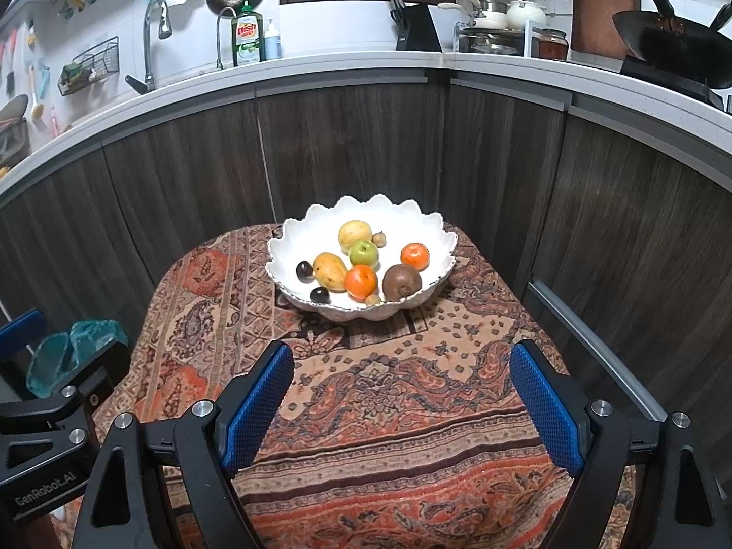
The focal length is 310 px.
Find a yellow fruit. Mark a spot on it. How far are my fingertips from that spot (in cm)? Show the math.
Where the fingertips would meet: pixel (404, 342), depth ≈ 12.9 cm
Yellow fruit: pixel (330, 272), depth ≈ 44.3 cm
Forward = object depth − fingertip depth = 44.3 − 12.9 = 31.4 cm
Right of the fingertips ≈ -10.4 cm
Down from the fingertips ≈ -1.4 cm
Distance = √(forward² + right² + down²) = √(31.4² + (-10.4)² + (-1.4)²) = 33.1 cm
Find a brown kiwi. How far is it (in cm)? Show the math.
Location: (401, 281)
Edges: (382, 288), (419, 273)
Size in the image = √((419 − 382)² + (288 − 273)²) = 40 px
Physical size ≈ 5.3 cm
Depth = focal length × physical size ÷ size in the image = 310 × 5.3 ÷ 40 = 41.1 cm
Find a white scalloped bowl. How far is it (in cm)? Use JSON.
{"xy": [403, 224], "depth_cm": 55.1}
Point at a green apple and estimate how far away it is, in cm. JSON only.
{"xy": [364, 251], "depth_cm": 47.0}
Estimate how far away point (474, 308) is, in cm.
43.5
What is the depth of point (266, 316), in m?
0.415
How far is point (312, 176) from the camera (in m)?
0.701
